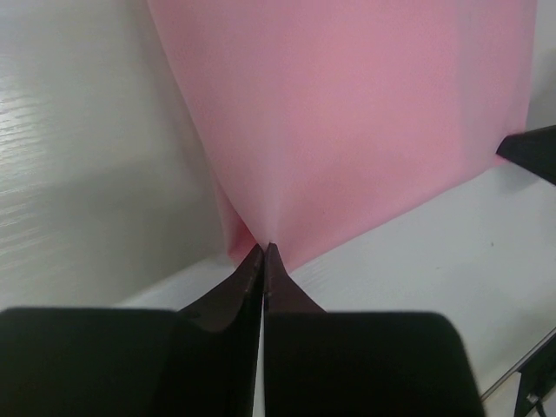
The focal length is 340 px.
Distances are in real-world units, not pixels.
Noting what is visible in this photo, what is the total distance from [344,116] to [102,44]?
107 millimetres

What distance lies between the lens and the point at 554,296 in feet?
1.28

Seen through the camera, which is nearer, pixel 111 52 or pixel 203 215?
pixel 111 52

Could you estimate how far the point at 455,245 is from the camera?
254 millimetres

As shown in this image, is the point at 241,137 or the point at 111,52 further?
the point at 241,137

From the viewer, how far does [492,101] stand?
22.1 cm

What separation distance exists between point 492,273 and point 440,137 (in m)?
0.16

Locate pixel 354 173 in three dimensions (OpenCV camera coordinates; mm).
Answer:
(40, -20, 180)

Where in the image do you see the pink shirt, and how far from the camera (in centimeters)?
(347, 114), 16.8 centimeters

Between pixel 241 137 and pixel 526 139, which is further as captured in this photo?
pixel 526 139

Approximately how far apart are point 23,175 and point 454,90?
0.720 ft

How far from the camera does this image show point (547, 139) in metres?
0.21

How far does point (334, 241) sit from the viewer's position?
0.621 feet

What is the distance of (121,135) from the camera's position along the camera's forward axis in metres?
0.12

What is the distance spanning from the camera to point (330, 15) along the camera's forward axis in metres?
0.15

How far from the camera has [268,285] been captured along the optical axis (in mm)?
97

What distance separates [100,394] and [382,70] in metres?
0.18

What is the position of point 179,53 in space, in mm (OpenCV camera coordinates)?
(-36, -57, 123)
